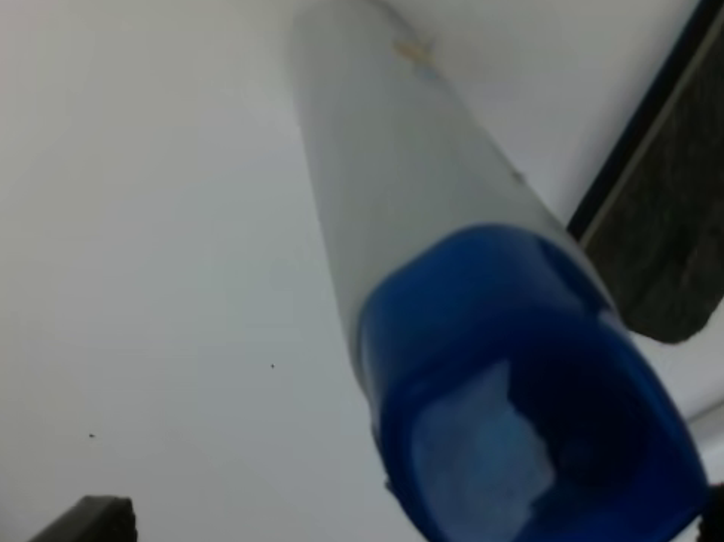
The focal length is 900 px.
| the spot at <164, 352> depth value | 277 millimeters |
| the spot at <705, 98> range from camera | 244 millimeters |
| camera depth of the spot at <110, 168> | 250 millimeters |
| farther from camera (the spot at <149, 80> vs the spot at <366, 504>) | the spot at <366, 504> |
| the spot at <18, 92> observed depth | 237 millimeters |
